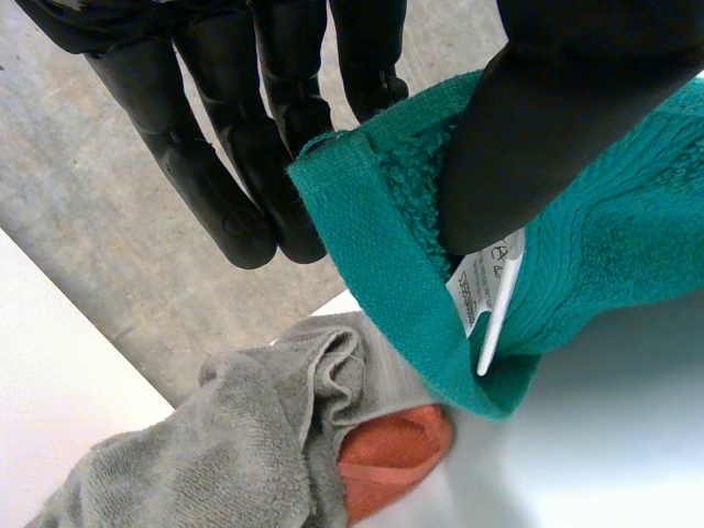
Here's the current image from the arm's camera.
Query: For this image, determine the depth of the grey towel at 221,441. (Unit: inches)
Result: approximately 10.8 in
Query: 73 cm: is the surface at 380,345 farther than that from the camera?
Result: no
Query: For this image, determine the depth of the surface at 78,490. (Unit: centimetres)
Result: approximately 27.8 cm
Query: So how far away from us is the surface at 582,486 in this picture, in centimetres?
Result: approximately 22.4 cm
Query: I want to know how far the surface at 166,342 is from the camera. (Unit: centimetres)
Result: approximately 61.7 cm
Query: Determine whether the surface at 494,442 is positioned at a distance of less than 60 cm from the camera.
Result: yes
